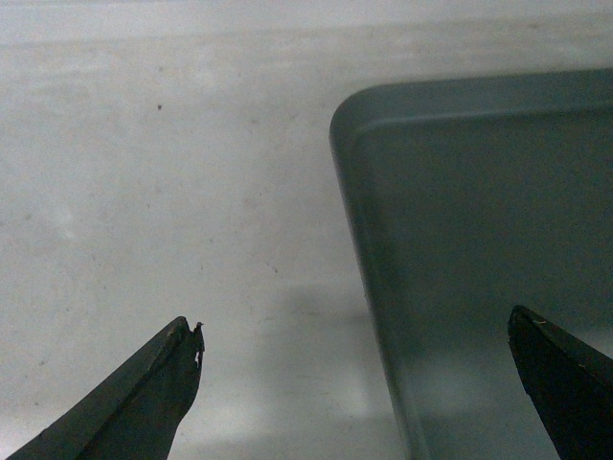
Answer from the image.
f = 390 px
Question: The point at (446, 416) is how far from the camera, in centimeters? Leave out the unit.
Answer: 12.0

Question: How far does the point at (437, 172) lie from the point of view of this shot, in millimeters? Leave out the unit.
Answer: 183

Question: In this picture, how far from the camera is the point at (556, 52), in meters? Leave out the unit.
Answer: 0.254

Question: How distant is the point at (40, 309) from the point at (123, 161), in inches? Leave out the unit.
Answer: 3.0

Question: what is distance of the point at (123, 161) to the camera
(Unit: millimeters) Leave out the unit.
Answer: 188

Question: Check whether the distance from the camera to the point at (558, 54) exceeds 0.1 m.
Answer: Yes.

